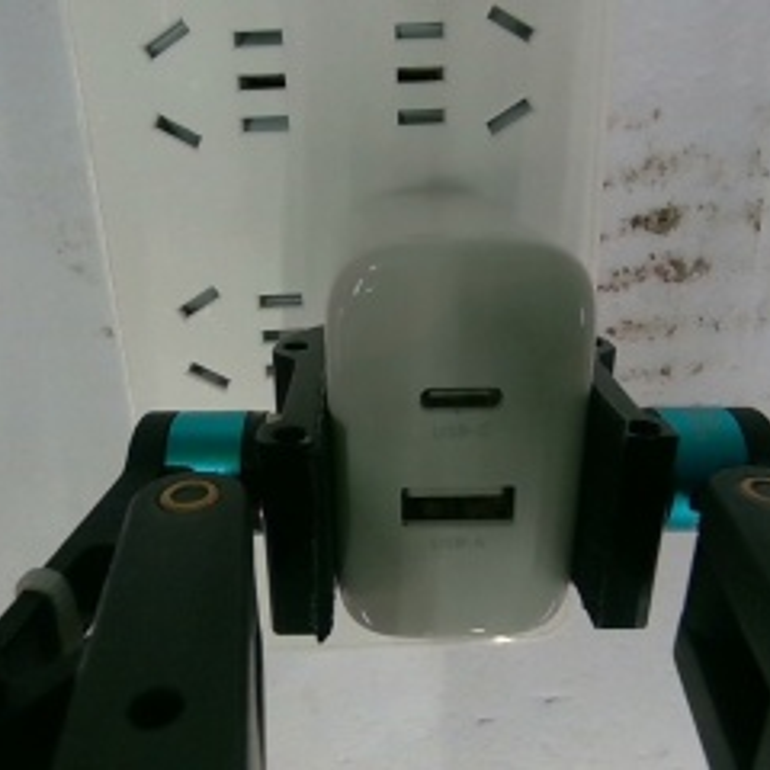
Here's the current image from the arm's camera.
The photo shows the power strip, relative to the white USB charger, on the left.
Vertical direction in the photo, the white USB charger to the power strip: up.
